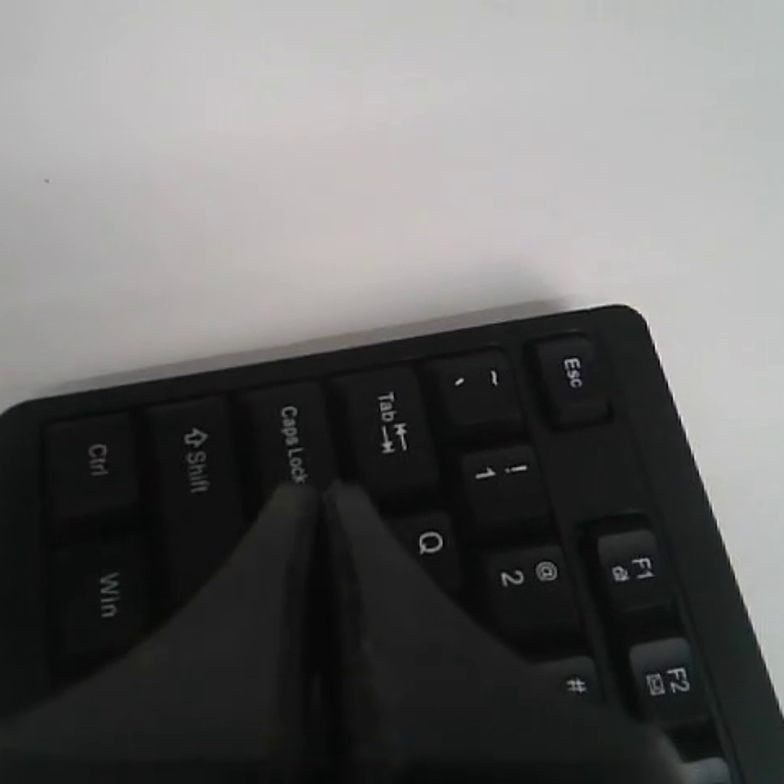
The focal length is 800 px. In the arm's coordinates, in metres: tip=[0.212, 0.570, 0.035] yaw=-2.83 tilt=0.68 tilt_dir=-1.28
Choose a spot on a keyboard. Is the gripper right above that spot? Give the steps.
Keyboard: at (518, 449)
Where the gripper would land: (307, 597)
Error right in the image: about 0.038 m
Error up in the image: about 0.027 m
Image right, in the arm's axes = (cos(yaw), sin(yaw)) = (cos(-2.83), sin(-2.83)) = (-0.952, -0.307)
Image up, in the arm's axes = (-sin(yaw), cos(yaw)) = (0.307, -0.952)
Move = error right * image right + error up * image up = 0.038 * (-0.952, -0.307) + 0.027 * (0.307, -0.952) = (-0.028, -0.037) m
Goal = tip + move = (0.212, 0.570) + (-0.028, -0.037) = (0.184, 0.533) m
Distance to move = sqrt((-0.028)^2 + (-0.037)^2) = 0.046 m
Lined up (within 0.02 m)? 0.046 >= 0.02, so no
